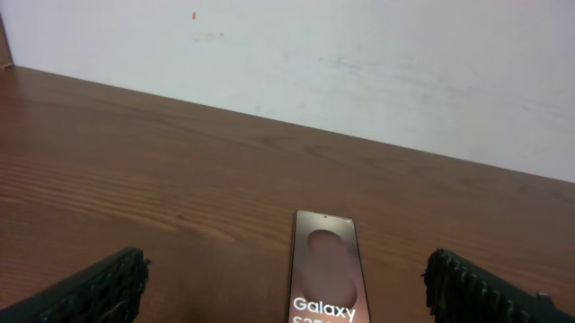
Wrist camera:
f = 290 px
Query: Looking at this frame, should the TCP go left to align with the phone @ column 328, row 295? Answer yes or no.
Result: no
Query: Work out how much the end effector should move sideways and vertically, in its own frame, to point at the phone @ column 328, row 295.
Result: 4 cm to the right, 16 cm down
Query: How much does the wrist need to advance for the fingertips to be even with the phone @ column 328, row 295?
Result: 12 cm
